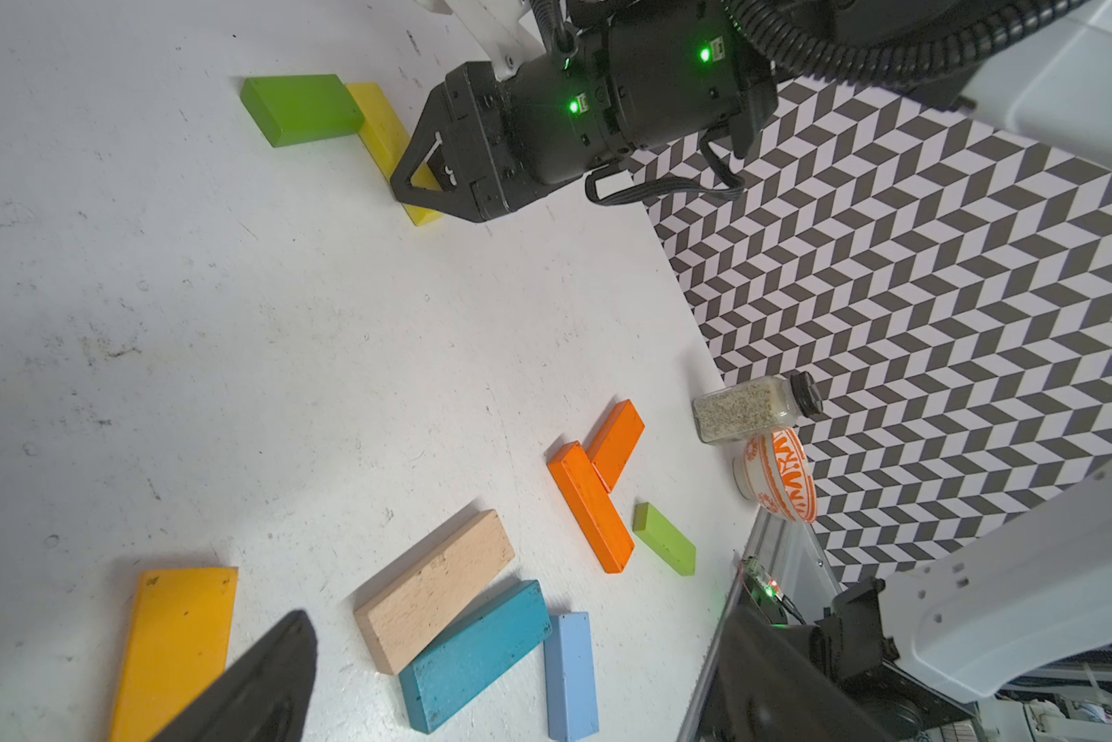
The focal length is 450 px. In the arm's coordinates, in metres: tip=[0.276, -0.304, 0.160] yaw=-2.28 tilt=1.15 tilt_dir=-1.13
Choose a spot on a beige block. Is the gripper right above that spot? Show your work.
Beige block: at (402, 618)
Spot straight below the gripper: (269, 625)
Offset right in the picture ≈ 0.056 m
Offset up in the picture ≈ 0.002 m
Picture right, in the arm's axes = (cos(yaw), sin(yaw)) = (cos(-2.28), sin(-2.28)) = (-0.651, -0.759)
Picture up, in the arm's axes = (-sin(yaw), cos(yaw)) = (0.759, -0.651)
Move = offset right * picture right + offset up * picture up = 0.056 * (-0.651, -0.759) + 0.002 * (0.759, -0.651) = (-0.035, -0.044) m
Target = tip + move = (0.276, -0.304) + (-0.035, -0.044) = (0.241, -0.348) m
Distance to move = sqrt((-0.035)^2 + (-0.044)^2) = 0.056 m
Lined up (within 0.02 m)? 0.056 >= 0.02, so no
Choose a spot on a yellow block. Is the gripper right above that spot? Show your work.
Yellow block: at (176, 655)
Spot straight below the gripper: (269, 625)
Offset right in the picture ≈ -0.033 m
Offset up in the picture ≈ -0.010 m
Picture right, in the arm's axes = (cos(yaw), sin(yaw)) = (cos(-2.28), sin(-2.28)) = (-0.651, -0.759)
Picture up, in the arm's axes = (-sin(yaw), cos(yaw)) = (0.759, -0.651)
Move = offset right * picture right + offset up * picture up = -0.033 * (-0.651, -0.759) + (-0.010) * (0.759, -0.651) = (0.014, 0.032) m
Target = tip + move = (0.276, -0.304) + (0.014, 0.032) = (0.290, -0.272) m
Distance to move = sqrt(0.014^2 + 0.032^2) = 0.035 m
Lined up (within 0.02 m)? 0.035 >= 0.02, so no
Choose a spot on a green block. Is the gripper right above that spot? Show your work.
Green block: at (303, 108)
Spot straight below the gripper: (269, 625)
Offset right in the picture ≈ -0.045 m (measured parallel to the ground, though from here the point appears right of the landing spot)
Offset up in the picture ≈ 0.238 m
Picture right, in the arm's axes = (cos(yaw), sin(yaw)) = (cos(-2.28), sin(-2.28)) = (-0.651, -0.759)
Picture up, in the arm's axes = (-sin(yaw), cos(yaw)) = (0.759, -0.651)
Move = offset right * picture right + offset up * picture up = -0.045 * (-0.651, -0.759) + 0.238 * (0.759, -0.651) = (0.210, -0.121) m
Target = tip + move = (0.276, -0.304) + (0.210, -0.121) = (0.486, -0.425) m
Distance to move = sqrt(0.210^2 + (-0.121)^2) = 0.242 m
Lined up (within 0.02 m)? 0.242 >= 0.02, so no
